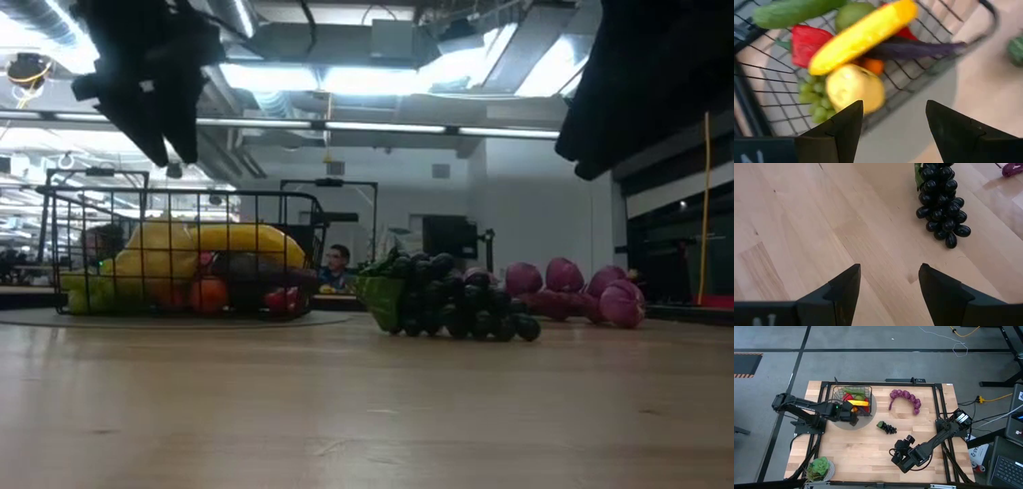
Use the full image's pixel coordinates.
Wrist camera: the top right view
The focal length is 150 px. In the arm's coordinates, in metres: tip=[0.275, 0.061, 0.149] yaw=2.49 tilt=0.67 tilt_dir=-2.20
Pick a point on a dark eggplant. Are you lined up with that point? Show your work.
Dark eggplant: pixel (915, 49)
Where the gripper would land if lowered straight down: (887, 121)
Error right in the image ≈ 0.038 m
Error up in the image ≈ 0.095 m
Image right, in the arm's axes = (cos(yaw), sin(yaw)) = (cos(2.49), sin(2.49)) = (-0.795, 0.606)
Image up, in the arm's axes = (-sin(yaw), cos(yaw)) = (-0.606, -0.795)
Move = error right · image right + error up · image up = 0.038 · (-0.795, 0.606) + 0.095 · (-0.606, -0.795) = (-0.088, -0.052) m
New position = tip + move = (0.275, 0.061) + (-0.088, -0.052) = (0.187, 0.009) m
Distance to move = √((-0.088)² + (-0.052)²) = 0.102 m
Lined up (within 0.02 m)? 0.102 ≥ 0.02, so no
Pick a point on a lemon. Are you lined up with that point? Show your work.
Lemon: pixel (854, 87)
Where the gripper would land if lowered straight down: (887, 121)
Error right in the image ≈ -0.038 m
Error up in the image ≈ 0.029 m
Image right, in the arm's axes = (cos(yaw), sin(yaw)) = (cos(2.49), sin(2.49)) = (-0.795, 0.606)
Image up, in the arm's axes = (-sin(yaw), cos(yaw)) = (-0.606, -0.795)
Move = error right · image right + error up · image up = -0.038 · (-0.795, 0.606) + 0.029 · (-0.606, -0.795) = (0.013, -0.046) m
New position = tip + move = (0.275, 0.061) + (0.013, -0.046) = (0.288, 0.015) m
Distance to move = √(0.013² + (-0.046)²) = 0.048 m
Lined up (within 0.02 m)? 0.048 ≥ 0.02, so no
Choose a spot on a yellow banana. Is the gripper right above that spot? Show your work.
Yellow banana: pixel (863, 35)
Where the gripper would land if lowered straight down: (887, 121)
Error right in the image ≈ -0.032 m
Error up in the image ≈ 0.093 m
Image right, in the arm's axes = (cos(yaw), sin(yaw)) = (cos(2.49), sin(2.49)) = (-0.795, 0.606)
Image up, in the arm's axes = (-sin(yaw), cos(yaw)) = (-0.606, -0.795)
Move = error right · image right + error up · image up = -0.032 · (-0.795, 0.606) + 0.093 · (-0.606, -0.795) = (-0.031, -0.093) m
New position = tip + move = (0.275, 0.061) + (-0.031, -0.093) = (0.244, -0.032) m
Distance to move = √((-0.031)² + (-0.093)²) = 0.098 m
Lined up (within 0.02 m)? 0.098 ≥ 0.02, so no
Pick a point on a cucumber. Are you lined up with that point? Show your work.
Cucumber: pixel (793, 10)
Where the gripper would land if lowered straight down: (887, 121)
Error right in the image ≈ -0.124 m
Error up in the image ≈ 0.131 m
Image right, in the arm's axes = (cos(yaw), sin(yaw)) = (cos(2.49), sin(2.49)) = (-0.795, 0.606)
Image up, in the arm's axes = (-sin(yaw), cos(yaw)) = (-0.606, -0.795)
Move = error right · image right + error up · image up = -0.124 · (-0.795, 0.606) + 0.131 · (-0.606, -0.795) = (0.019, -0.179) m
New position = tip + move = (0.275, 0.061) + (0.019, -0.179) = (0.294, -0.118) m
Distance to move = √(0.019² + (-0.179)²) = 0.180 m
Lined up (within 0.02 m)? 0.180 ≥ 0.02, so no
